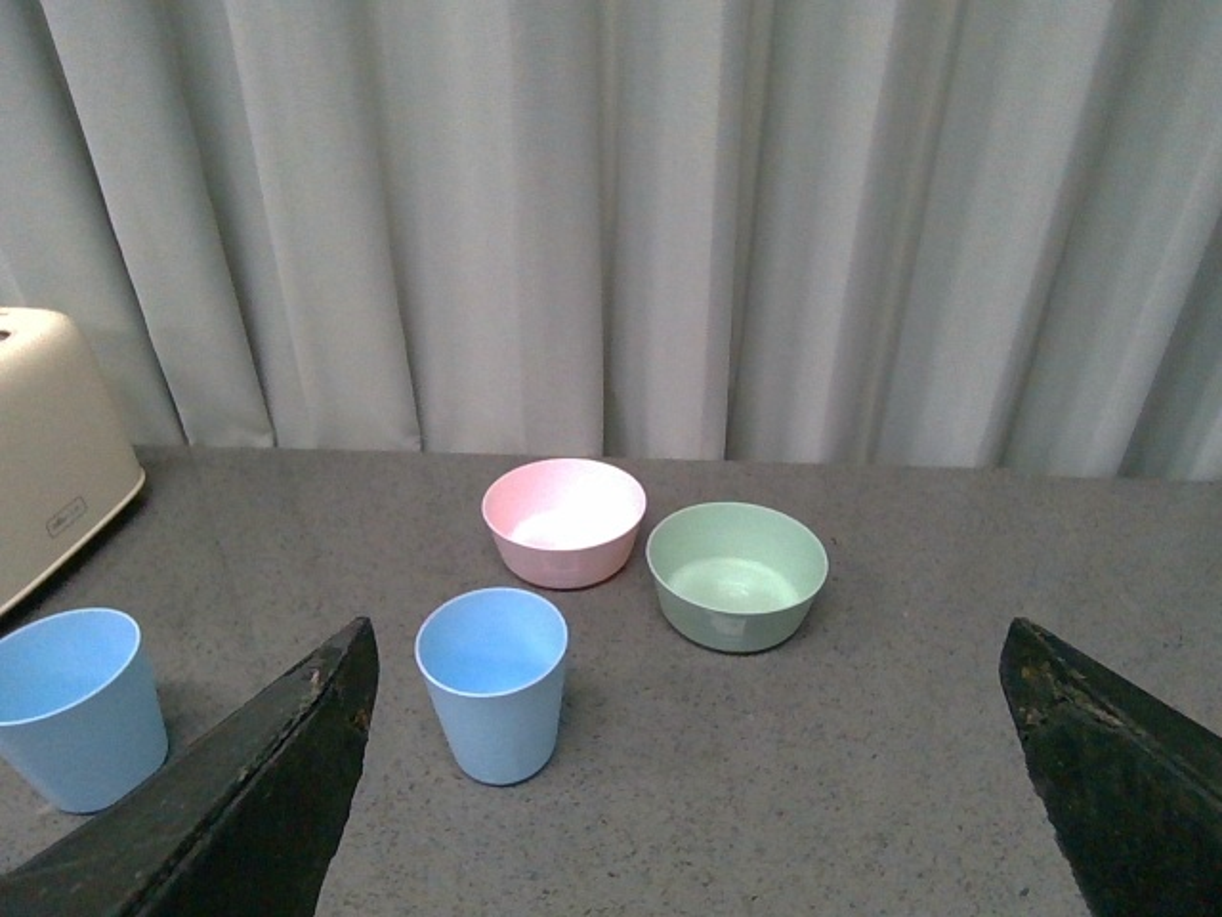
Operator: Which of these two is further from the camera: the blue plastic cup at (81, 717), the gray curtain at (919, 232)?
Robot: The gray curtain.
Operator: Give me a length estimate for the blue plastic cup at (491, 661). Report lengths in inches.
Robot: About 3.9 inches.
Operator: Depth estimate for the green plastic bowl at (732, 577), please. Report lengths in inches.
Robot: About 21.6 inches.
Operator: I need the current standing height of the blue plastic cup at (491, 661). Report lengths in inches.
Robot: About 3.1 inches.
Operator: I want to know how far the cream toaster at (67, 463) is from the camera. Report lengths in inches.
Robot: About 21.5 inches.
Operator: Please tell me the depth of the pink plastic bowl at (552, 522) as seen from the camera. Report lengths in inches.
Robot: About 23.8 inches.
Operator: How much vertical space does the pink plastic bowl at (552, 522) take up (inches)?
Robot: About 1.8 inches.
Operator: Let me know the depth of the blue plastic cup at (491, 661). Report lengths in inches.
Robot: About 16.6 inches.
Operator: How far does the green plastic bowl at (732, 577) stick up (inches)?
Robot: About 1.8 inches.
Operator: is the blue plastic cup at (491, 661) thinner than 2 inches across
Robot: No.
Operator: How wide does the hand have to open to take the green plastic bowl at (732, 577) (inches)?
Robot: About 4.5 inches.
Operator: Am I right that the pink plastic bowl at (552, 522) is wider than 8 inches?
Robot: No.
